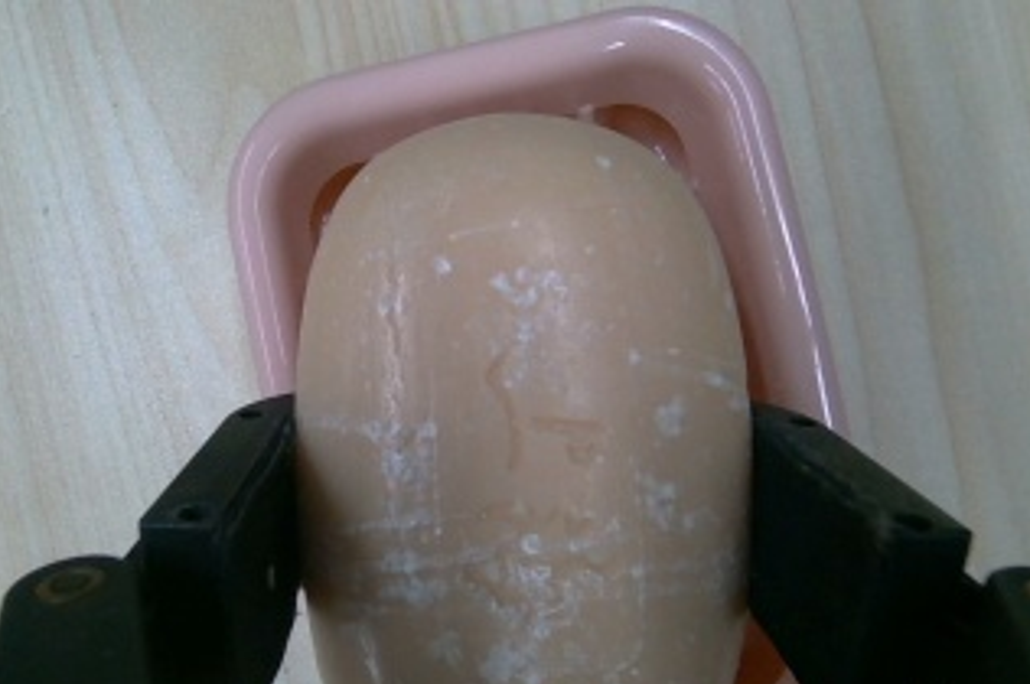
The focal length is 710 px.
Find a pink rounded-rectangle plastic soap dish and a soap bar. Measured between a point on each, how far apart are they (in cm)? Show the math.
Pink rounded-rectangle plastic soap dish: pixel (647, 66), depth ≈ 10.7 cm
Soap bar: pixel (526, 399), depth ≈ 7.1 cm
Gap in the image plane ≈ 5.5 cm
Depth gap = 10.7 − 7.1 = 3.6 cm
Total distance = √(gap in the image plane² + depth gap²) = √(5.5² + 3.6²) = 6.6 cm
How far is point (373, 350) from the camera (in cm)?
7.4
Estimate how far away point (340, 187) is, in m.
0.11
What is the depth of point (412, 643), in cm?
7.4
